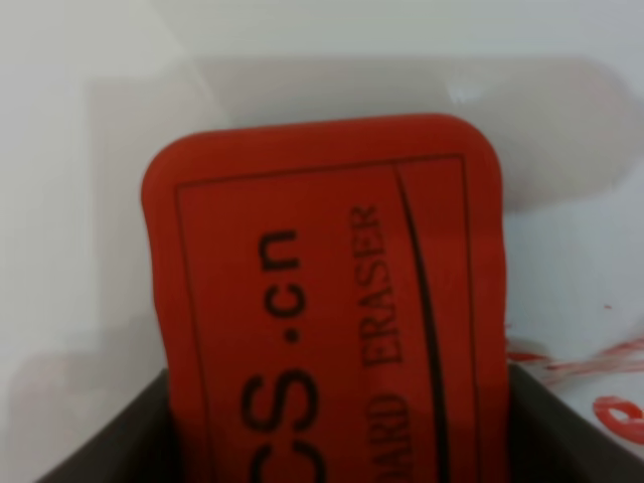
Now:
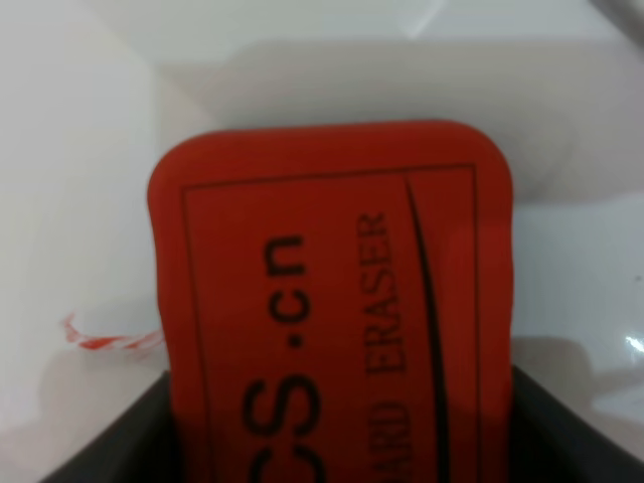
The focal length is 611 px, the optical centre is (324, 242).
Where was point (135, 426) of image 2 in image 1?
on the gripper
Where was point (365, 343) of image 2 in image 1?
moved
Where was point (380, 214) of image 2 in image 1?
moved
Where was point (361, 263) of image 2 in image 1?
moved
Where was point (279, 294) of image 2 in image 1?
moved
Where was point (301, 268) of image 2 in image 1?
moved
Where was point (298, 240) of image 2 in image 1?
moved
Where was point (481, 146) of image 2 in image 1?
moved
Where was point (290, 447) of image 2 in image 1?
moved
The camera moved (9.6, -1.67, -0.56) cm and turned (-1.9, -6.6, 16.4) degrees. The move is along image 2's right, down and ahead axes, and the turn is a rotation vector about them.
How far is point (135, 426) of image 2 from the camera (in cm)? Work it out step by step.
Match in image 1: it moves with the camera, so can't triangulate
Depth ≈ 9.4 cm
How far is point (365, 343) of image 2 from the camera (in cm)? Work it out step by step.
Match in image 1: it moved, so can't triangulate
Depth ≈ 9.3 cm
